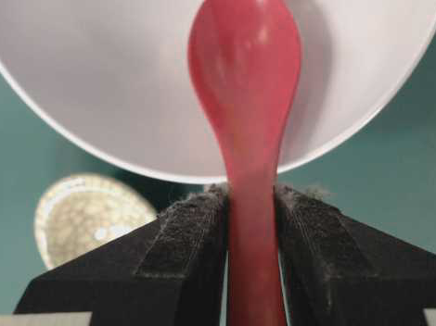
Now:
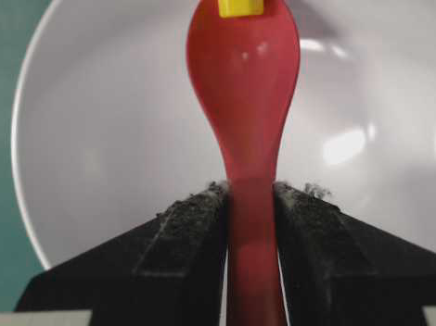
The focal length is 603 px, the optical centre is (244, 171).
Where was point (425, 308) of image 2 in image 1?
on the gripper
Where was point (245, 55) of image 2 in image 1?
moved
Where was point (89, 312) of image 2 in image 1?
on the gripper
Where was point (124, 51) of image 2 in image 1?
out of view
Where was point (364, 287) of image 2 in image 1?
on the gripper
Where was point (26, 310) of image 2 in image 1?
on the gripper
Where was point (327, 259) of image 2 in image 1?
on the gripper
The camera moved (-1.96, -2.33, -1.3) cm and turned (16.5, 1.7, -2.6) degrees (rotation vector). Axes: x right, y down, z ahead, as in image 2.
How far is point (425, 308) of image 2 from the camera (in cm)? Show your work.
In image 1: it moves with the camera, so can't triangulate
Depth by eye ≈ 7.7 cm
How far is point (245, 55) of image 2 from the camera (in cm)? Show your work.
In image 1: it moved, so can't triangulate
Depth by eye ≈ 16.2 cm
